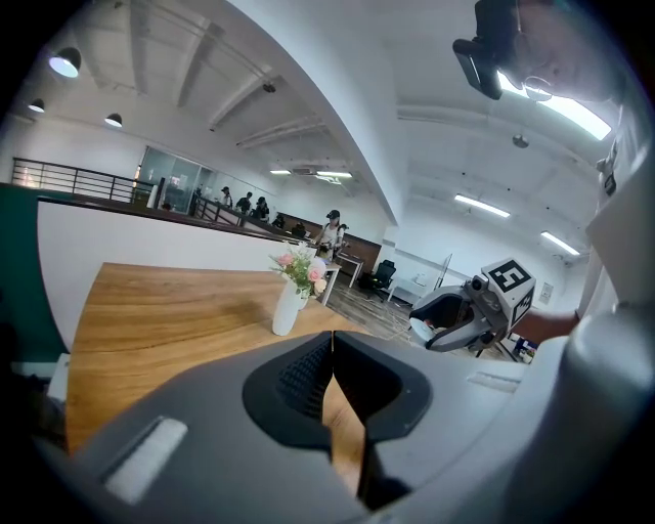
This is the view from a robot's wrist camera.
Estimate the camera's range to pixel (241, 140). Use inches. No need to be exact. around 161 inches
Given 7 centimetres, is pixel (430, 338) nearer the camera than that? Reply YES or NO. NO
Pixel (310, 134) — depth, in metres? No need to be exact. around 3.18 metres
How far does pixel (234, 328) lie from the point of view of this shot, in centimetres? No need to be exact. around 43 centimetres
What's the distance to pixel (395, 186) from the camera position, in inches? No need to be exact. around 111 inches
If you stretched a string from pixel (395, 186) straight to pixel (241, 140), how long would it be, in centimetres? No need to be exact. around 523 centimetres
